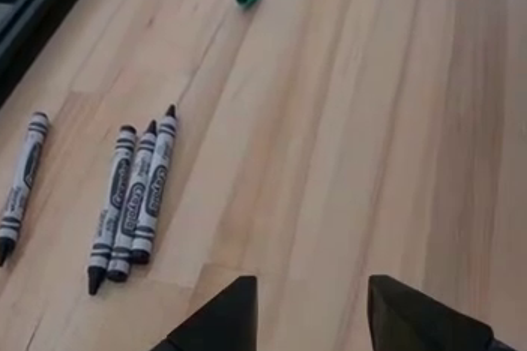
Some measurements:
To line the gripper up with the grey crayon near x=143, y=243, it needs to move 0.070 m left.
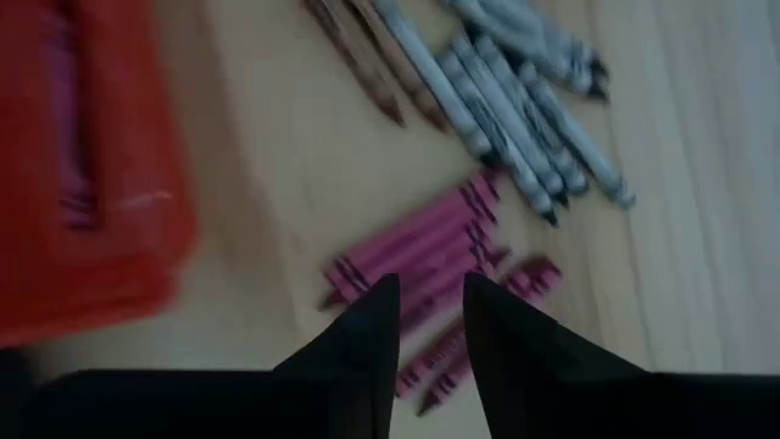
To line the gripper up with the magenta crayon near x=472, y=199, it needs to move 0.022 m right.
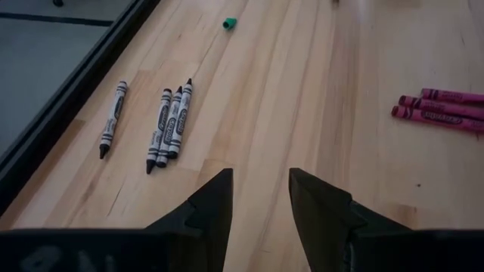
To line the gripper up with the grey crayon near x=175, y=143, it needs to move 0.070 m left.
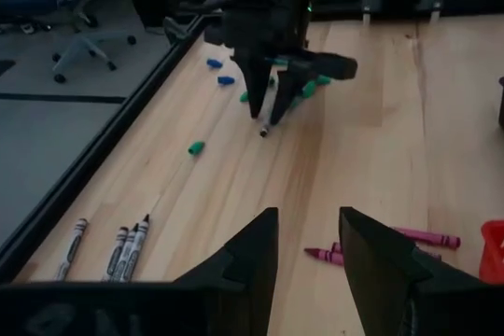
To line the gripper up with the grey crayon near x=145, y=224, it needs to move 0.156 m left.
